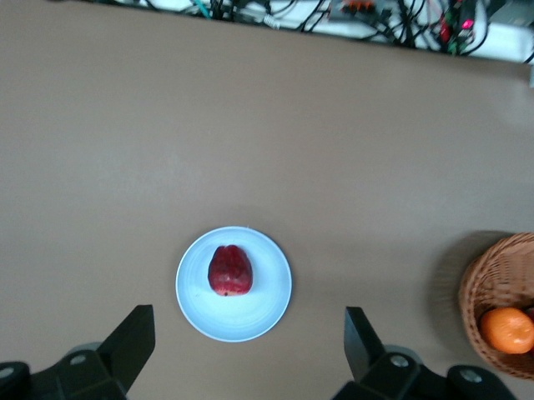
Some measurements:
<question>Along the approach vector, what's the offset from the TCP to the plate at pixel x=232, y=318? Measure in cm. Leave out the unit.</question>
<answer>39.2</answer>
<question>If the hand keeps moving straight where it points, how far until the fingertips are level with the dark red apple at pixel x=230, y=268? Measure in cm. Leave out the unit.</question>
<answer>34.0</answer>
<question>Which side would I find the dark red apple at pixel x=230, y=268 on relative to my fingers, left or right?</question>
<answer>left</answer>
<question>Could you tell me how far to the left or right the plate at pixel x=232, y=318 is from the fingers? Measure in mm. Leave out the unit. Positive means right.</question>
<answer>-56</answer>
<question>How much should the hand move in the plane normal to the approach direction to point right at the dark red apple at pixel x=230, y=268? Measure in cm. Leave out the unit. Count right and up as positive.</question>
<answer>-5.2, -7.0</answer>
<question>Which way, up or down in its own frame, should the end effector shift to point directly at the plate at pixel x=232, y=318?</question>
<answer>down</answer>
